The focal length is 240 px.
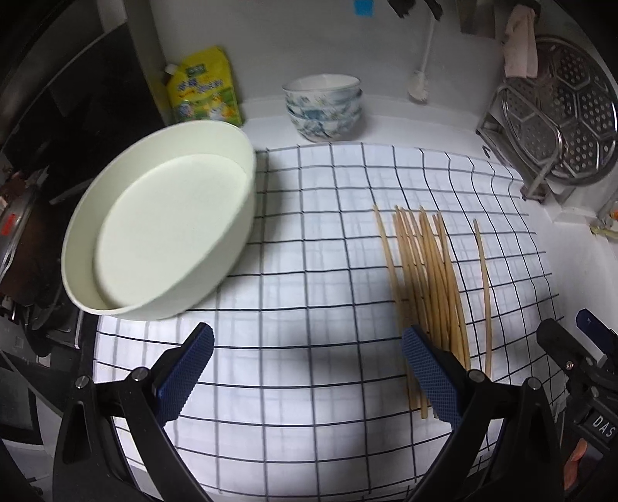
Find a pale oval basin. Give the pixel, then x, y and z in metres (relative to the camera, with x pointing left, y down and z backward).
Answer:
[162,224], at (0.186, -0.045, -0.259)

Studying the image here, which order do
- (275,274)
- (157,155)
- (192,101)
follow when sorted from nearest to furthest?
(275,274) → (157,155) → (192,101)

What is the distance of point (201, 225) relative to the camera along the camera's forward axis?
25.5 cm

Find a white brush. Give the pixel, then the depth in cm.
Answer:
(419, 87), 33.0 cm

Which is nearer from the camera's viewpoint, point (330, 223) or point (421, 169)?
point (330, 223)

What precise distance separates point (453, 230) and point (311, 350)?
0.778 feet

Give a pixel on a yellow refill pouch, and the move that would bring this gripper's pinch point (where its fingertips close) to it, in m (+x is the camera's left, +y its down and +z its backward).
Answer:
(202,90), offset (0.192, -0.341, -0.188)

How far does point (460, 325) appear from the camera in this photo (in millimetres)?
213

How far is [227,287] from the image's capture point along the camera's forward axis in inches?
9.60

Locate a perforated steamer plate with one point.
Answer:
(560, 116)

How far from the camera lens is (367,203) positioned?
292 millimetres

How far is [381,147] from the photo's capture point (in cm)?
31.1

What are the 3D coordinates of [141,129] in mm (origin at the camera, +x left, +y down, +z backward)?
(305, -236, -304)

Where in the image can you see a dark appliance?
[58, 116]

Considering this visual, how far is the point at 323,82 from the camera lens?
0.315 m

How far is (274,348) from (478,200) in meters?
0.359

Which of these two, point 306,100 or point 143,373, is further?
point 306,100

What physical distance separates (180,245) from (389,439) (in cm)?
30.0

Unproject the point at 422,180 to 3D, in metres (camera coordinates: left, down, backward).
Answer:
(-0.171, -0.118, -0.312)

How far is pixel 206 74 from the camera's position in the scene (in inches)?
11.73

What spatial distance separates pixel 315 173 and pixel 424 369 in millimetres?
285

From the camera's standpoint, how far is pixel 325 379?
200mm
